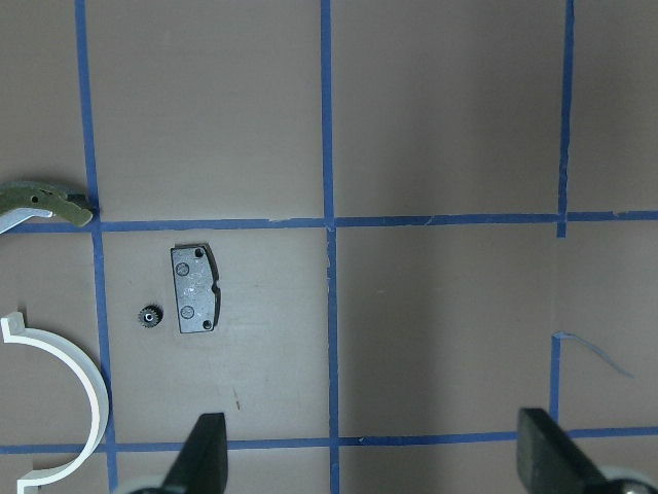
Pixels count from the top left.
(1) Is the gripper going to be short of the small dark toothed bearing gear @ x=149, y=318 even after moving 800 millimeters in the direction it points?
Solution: No
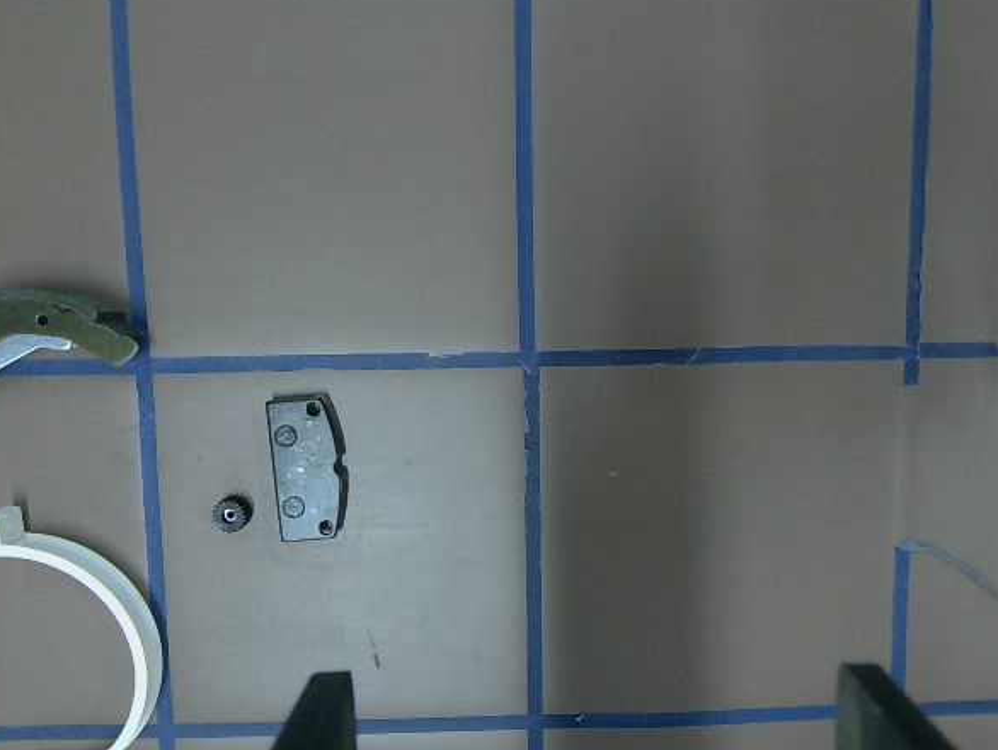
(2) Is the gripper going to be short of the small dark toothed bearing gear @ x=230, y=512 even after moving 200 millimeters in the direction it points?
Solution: Yes
